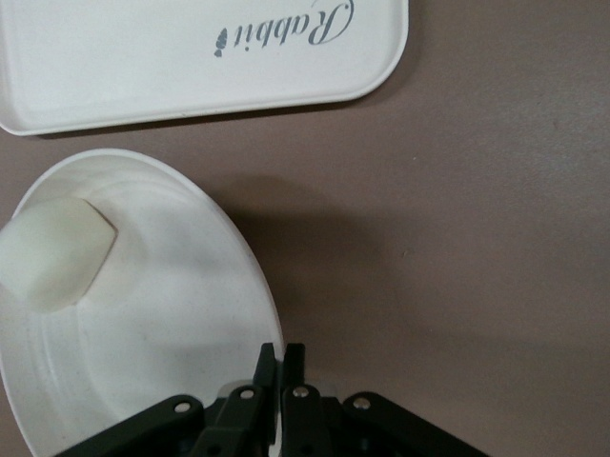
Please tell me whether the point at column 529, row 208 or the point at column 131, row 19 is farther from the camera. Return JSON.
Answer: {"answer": "point at column 131, row 19"}
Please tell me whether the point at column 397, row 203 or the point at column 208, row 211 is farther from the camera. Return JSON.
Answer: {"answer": "point at column 397, row 203"}
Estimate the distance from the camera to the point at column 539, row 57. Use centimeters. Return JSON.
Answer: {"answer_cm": 17.8}
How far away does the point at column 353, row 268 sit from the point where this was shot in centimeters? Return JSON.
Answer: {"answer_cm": 21.7}
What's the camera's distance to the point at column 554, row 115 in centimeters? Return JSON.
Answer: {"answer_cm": 17.9}
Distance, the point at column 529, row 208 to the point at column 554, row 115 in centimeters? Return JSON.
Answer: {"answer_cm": 4.7}
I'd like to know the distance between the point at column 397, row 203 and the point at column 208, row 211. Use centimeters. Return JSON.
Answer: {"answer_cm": 10.2}
